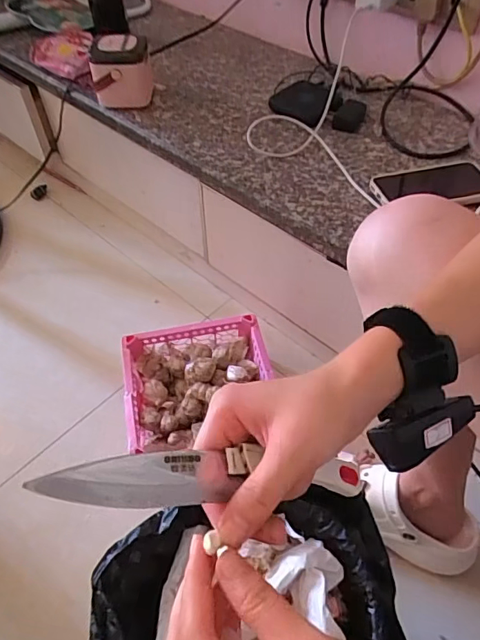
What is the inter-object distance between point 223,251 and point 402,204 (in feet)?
1.545

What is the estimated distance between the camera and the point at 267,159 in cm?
71.3

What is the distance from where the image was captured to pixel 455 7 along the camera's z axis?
706 millimetres

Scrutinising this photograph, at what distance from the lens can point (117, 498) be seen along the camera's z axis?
0.212m

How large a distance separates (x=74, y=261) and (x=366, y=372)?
0.891m

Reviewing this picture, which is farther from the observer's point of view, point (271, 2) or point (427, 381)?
point (271, 2)

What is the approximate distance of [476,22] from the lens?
0.729 m

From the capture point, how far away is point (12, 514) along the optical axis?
706mm

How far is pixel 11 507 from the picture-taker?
0.710 m

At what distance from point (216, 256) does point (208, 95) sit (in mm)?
293

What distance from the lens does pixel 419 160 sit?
0.714 metres

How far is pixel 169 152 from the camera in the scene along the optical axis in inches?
29.40

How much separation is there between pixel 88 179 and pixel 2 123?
0.939 ft

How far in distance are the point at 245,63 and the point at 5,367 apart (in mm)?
747

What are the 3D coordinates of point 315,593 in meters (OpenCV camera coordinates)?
(0.064, 0.233, 0.401)

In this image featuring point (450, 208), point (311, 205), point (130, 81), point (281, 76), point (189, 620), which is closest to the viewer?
point (189, 620)

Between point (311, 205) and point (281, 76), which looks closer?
point (311, 205)

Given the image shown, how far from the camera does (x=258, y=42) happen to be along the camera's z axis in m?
1.009

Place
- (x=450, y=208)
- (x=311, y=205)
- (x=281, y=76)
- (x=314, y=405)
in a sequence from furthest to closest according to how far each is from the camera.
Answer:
(x=281, y=76), (x=311, y=205), (x=450, y=208), (x=314, y=405)

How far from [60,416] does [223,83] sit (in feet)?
2.208

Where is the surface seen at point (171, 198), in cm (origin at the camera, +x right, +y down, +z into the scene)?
(-12.8, -22.6, 87.5)

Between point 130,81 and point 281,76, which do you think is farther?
point 281,76

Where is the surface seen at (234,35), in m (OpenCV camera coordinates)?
(-0.013, -0.623, 1.030)
